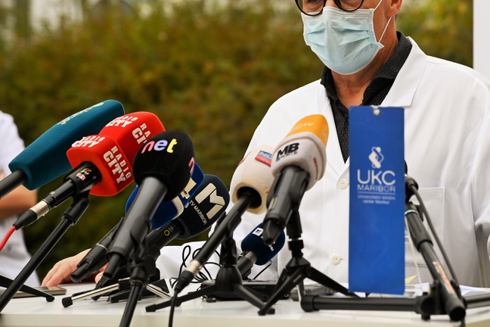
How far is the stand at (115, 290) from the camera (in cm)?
362.7
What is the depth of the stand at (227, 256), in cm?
353.9
